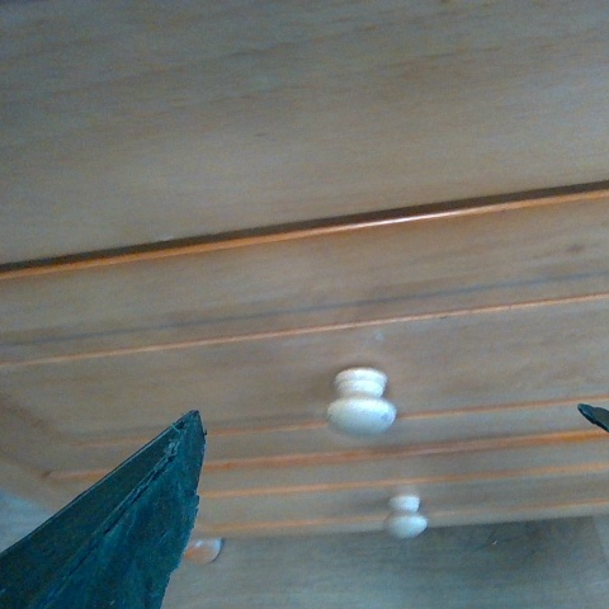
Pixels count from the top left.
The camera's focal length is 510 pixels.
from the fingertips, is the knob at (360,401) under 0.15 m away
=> yes
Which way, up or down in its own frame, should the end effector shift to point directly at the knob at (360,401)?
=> down
